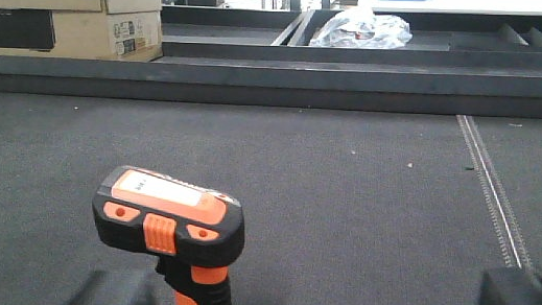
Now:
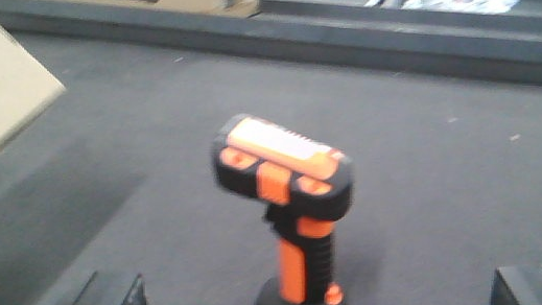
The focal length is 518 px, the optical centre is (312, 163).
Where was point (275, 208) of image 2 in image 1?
[165, 258]
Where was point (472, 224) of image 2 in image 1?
[373, 252]
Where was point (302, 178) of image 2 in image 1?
[190, 225]
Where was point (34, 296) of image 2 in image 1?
out of view
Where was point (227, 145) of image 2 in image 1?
[109, 198]
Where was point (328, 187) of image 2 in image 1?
[218, 232]
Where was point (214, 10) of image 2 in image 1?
[114, 56]
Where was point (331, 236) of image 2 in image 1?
[227, 281]
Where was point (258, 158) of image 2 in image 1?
[143, 209]
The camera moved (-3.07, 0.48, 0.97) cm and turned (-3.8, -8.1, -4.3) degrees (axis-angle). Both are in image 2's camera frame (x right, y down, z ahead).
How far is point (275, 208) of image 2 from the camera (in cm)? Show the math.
Match in image 1: (165, 258)
Lens distortion: small
With the camera's turn undone = (165, 258) rotated by (3.8, 8.1, 4.3) degrees = (237, 212)
Disparity in x = 237 − 275 = -38 px
Pixels from centre = 237 − 312 = -75 px
Depth = (focal length × move right − pixels from centre × move ahead) ÷ disparity = (518 × (-3.07) − (-75) × 0.97) ÷ (-38) = (-1590.26 − (-72.75)) ÷ (-38) = -1517.51 ÷ (-38) = 39.9 cm
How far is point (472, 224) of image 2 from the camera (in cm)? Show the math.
Match in image 1: (373, 252)
Lens distortion: small
With the camera's turn undone = (373, 252) rotated by (3.8, 8.1, 4.3) degrees = (442, 226)
Disparity in x = 442 − 472 = -30 px
Pixels from centre = 442 − 312 = 130 px
Depth = (focal length × move right − pixels from centre × move ahead) ÷ disparity = (518 × (-3.07) − 130 × 0.97) ÷ (-30) = (-1590.26 − 126.1) ÷ (-30) = -1716.36 ÷ (-30) = 57.2 cm
